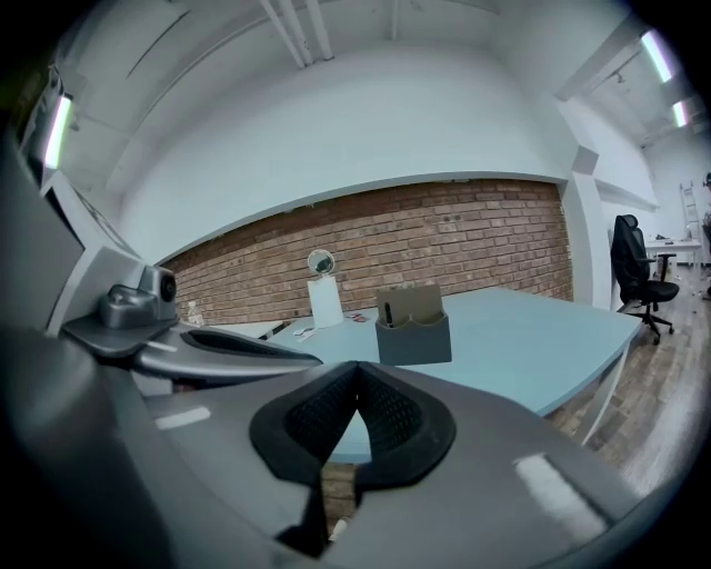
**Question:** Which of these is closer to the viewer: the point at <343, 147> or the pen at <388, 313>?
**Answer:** The pen at <388, 313> is in front.

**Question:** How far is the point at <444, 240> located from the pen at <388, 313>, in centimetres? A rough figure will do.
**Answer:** They're about 73 centimetres apart.

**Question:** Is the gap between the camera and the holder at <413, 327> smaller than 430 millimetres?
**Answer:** Yes.

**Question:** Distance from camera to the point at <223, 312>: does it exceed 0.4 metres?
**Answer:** Yes.

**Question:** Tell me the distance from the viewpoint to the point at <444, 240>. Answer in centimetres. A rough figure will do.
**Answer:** I'd say 86 centimetres.

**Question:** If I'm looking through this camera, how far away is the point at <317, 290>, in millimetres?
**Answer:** 706 millimetres or so.

